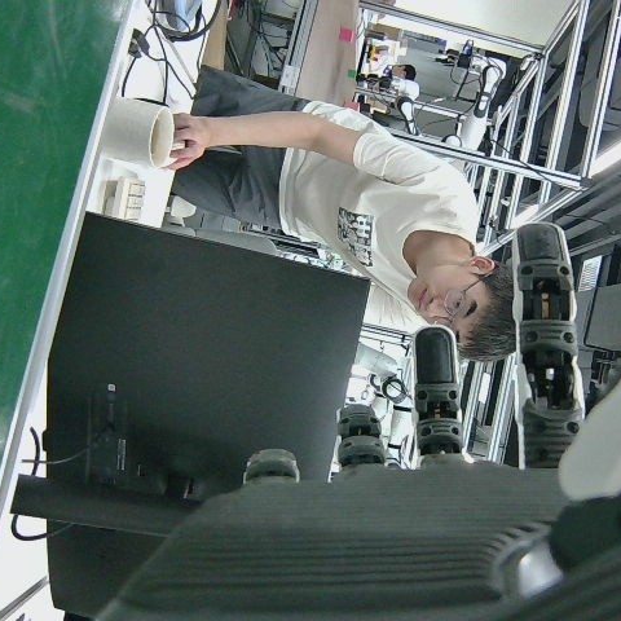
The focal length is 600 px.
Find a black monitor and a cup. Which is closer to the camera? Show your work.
Black monitor: pixel (210, 348), depth: about 61.8 cm
Cup: pixel (139, 130), depth: about 79.1 cm
Depths: 61.8 < 79.1
Closer: black monitor
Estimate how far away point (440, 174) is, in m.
1.37
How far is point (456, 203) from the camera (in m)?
1.38
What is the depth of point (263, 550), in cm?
9.1
